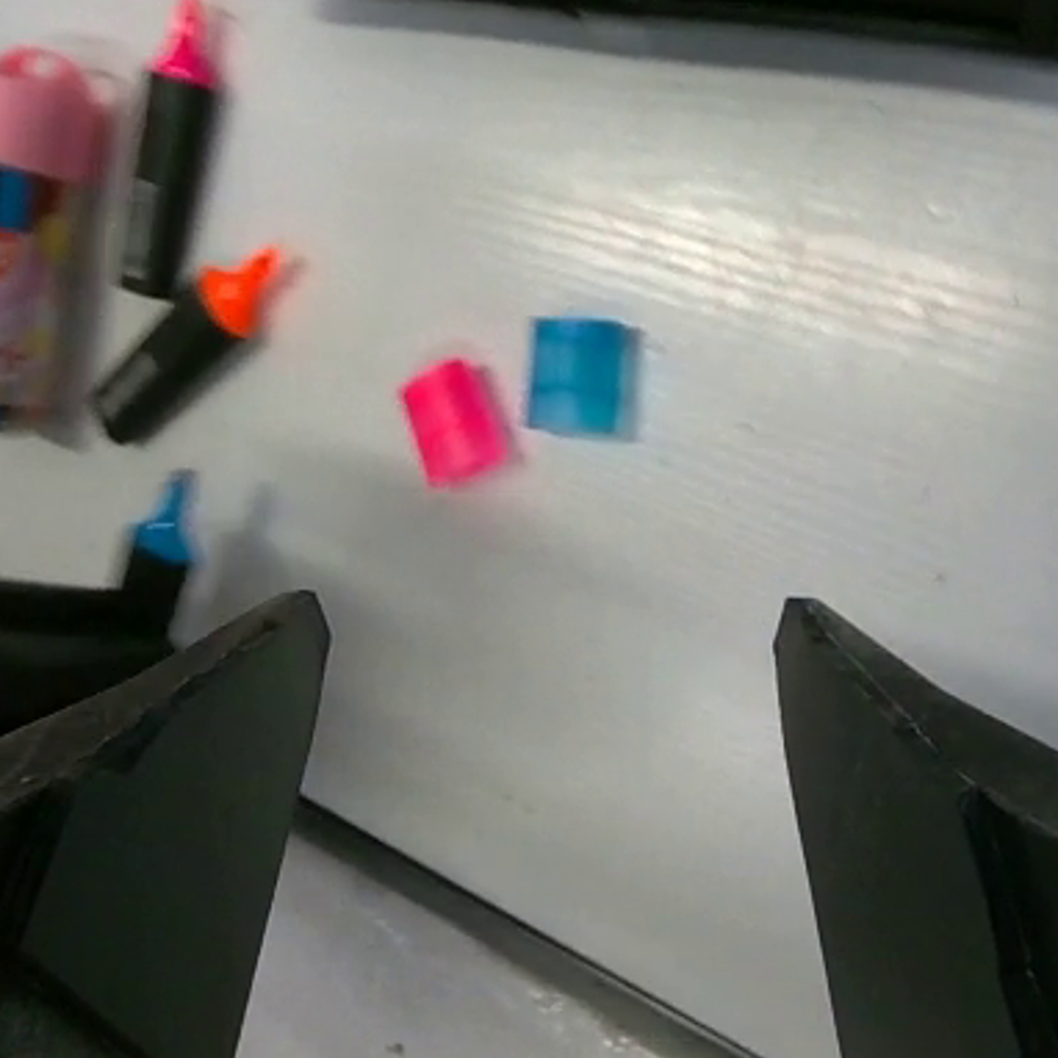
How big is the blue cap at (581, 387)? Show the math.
Actual span ≈ 3.0 cm
Edges: (578, 432), (586, 319)
Apparent span = sqrt((586 - 578)^2 + (432 - 319)^2) = 113 px
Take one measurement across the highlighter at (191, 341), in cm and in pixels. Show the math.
Actual span ≈ 2.5 cm
Edges: (163, 313), (216, 366)
Apparent span = sqrt((216 - 163)^2 + (366 - 313)^2) = 75 px
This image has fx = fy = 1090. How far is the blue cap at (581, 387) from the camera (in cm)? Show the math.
Depth = focal length * actual span / apparent span = 1090 * 3.0 / 113 = 28.9 cm
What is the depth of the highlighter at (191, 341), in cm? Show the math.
Depth = focal length * actual span / apparent span = 1090 * 2.5 / 75 = 36.3 cm
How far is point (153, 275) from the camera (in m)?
0.366
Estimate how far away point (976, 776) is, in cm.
8.4
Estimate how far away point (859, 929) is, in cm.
10.3
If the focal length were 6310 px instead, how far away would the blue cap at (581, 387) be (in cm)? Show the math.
Depth = focal length * actual span / apparent span = 6310 * 3.0 / 113 = 167.5 cm
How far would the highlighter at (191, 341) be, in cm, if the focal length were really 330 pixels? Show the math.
Depth = focal length * actual span / apparent span = 330 * 2.5 / 75 = 11.0 cm
